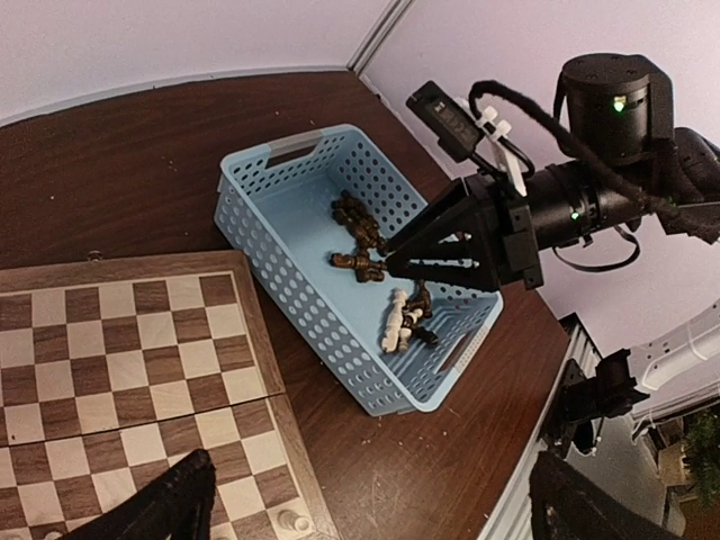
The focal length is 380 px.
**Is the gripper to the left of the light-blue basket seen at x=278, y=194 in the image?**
no

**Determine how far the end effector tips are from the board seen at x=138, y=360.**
24.4 centimetres

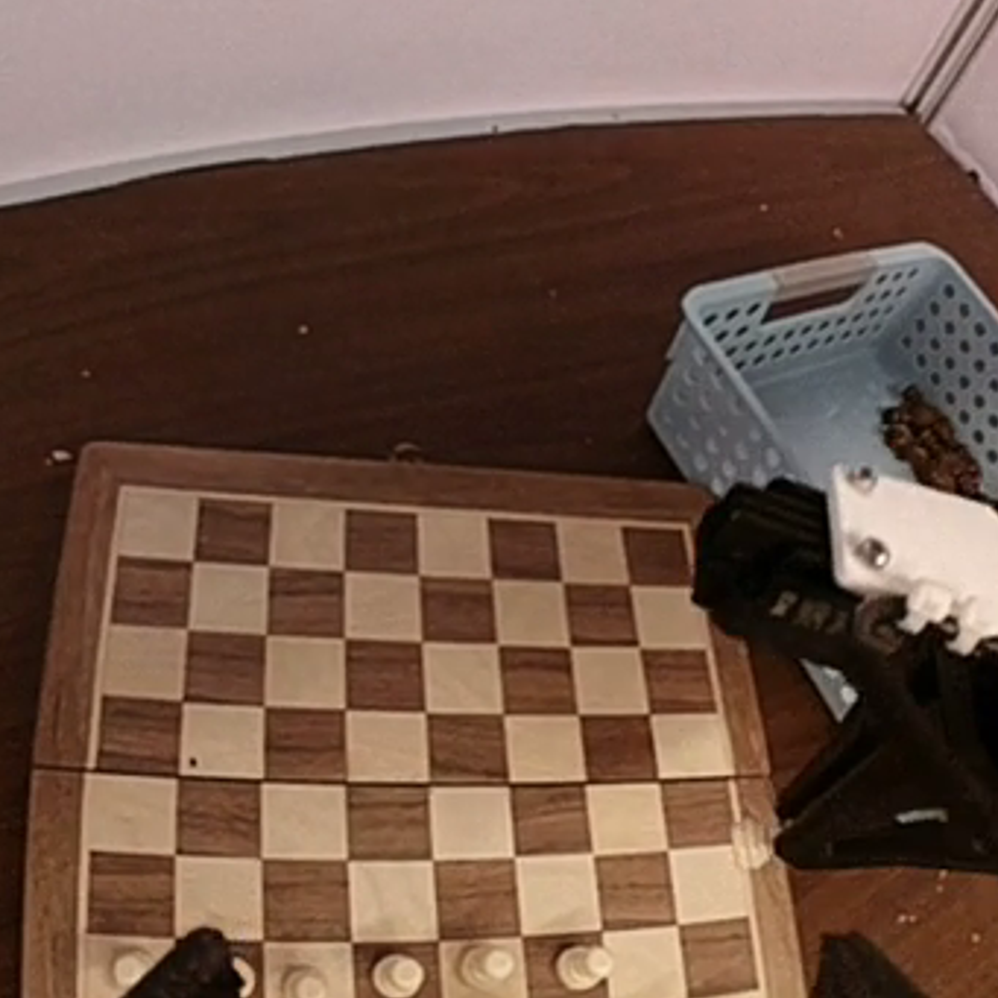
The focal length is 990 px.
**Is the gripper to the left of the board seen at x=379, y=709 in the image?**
no

